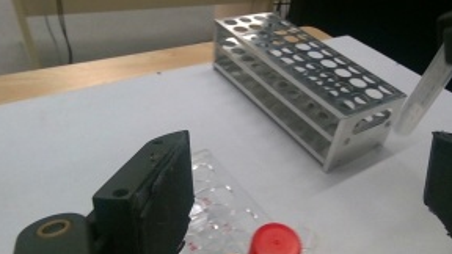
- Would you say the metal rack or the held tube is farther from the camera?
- the metal rack
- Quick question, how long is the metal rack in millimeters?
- 262 millimeters
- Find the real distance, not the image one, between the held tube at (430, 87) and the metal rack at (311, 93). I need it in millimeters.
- 146 millimeters
